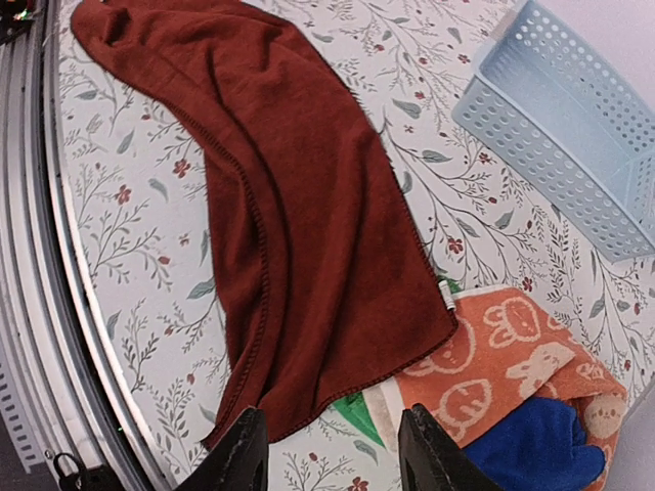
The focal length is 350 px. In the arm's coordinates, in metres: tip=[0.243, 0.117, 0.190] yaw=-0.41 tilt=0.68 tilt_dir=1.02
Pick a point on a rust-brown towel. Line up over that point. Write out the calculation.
Rust-brown towel: at (323, 271)
Going straight down, the gripper lands at: (307, 361)
Offset right in the image ~ 0.014 m
Offset up in the image ~ 0.073 m
Image right, in the arm's axes = (cos(yaw), sin(yaw)) = (cos(-0.41), sin(-0.41)) = (0.917, -0.399)
Image up, in the arm's axes = (-sin(yaw), cos(yaw)) = (0.399, 0.917)
Move = offset right * image right + offset up * image up = 0.014 * (0.917, -0.399) + 0.073 * (0.399, 0.917) = (0.042, 0.061) m
Goal = tip + move = (0.243, 0.117) + (0.042, 0.061) = (0.285, 0.178) m
Length of the move = sqrt(0.042**2 + 0.061**2) = 0.074 m
Already lined up (within 0.02 m)? 0.074 >= 0.02, so no
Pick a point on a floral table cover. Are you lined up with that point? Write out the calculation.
Floral table cover: at (401, 53)
Going straight down, the gripper lands at: (307, 361)
Offset right in the image ~ 0.109 m
Offset up in the image ~ 0.324 m
Image right, in the arm's axes = (cos(yaw), sin(yaw)) = (cos(-0.41), sin(-0.41)) = (0.917, -0.399)
Image up, in the arm's axes = (-sin(yaw), cos(yaw)) = (0.399, 0.917)
Move = offset right * image right + offset up * image up = 0.109 * (0.917, -0.399) + 0.324 * (0.399, 0.917) = (0.229, 0.254) m
Goal = tip + move = (0.243, 0.117) + (0.229, 0.254) = (0.472, 0.371) m
Length of the move = sqrt(0.229**2 + 0.254**2) = 0.342 m
Lined up (within 0.02 m)? 0.342 >= 0.02, so no
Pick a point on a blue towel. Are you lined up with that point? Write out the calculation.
Blue towel: at (535, 450)
Going straight down, the gripper lands at: (307, 361)
Offset right in the image ~ 0.161 m
Offset up in the image ~ -0.077 m
Image right, in the arm's axes = (cos(yaw), sin(yaw)) = (cos(-0.41), sin(-0.41)) = (0.917, -0.399)
Image up, in the arm's axes = (-sin(yaw), cos(yaw)) = (0.399, 0.917)
Move = offset right * image right + offset up * image up = 0.161 * (0.917, -0.399) + (-0.077) * (0.399, 0.917) = (0.117, -0.135) m
Goal = tip + move = (0.243, 0.117) + (0.117, -0.135) = (0.360, -0.018) m
Length of the move = sqrt(0.117**2 + (-0.135)**2) = 0.179 m
Lined up (within 0.02 m)? 0.179 >= 0.02, so no
